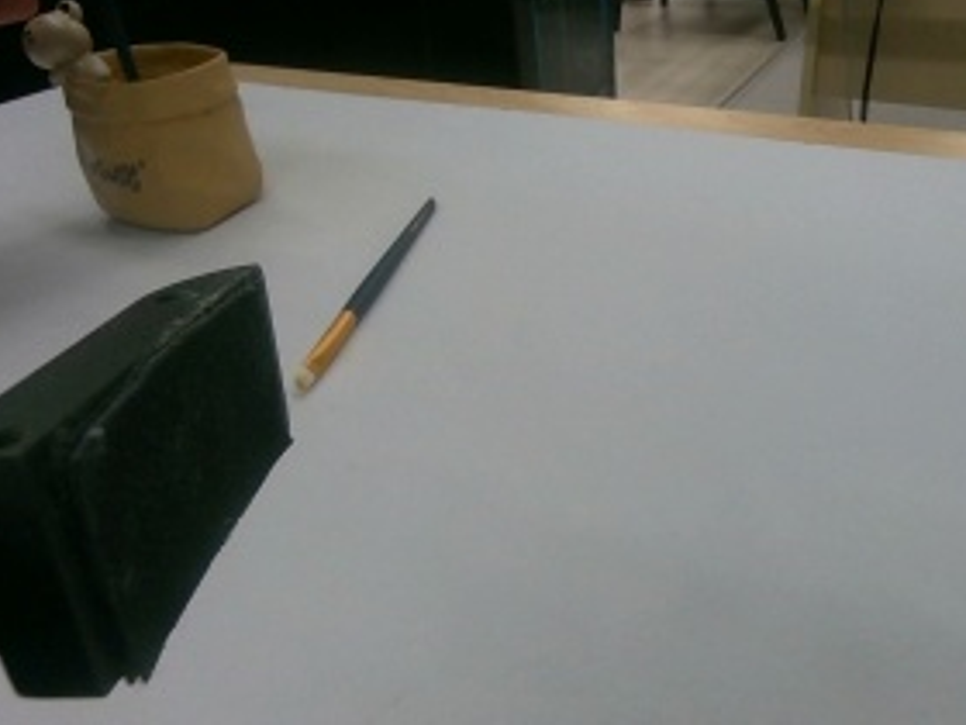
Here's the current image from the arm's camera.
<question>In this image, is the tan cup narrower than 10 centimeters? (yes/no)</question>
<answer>Yes.</answer>
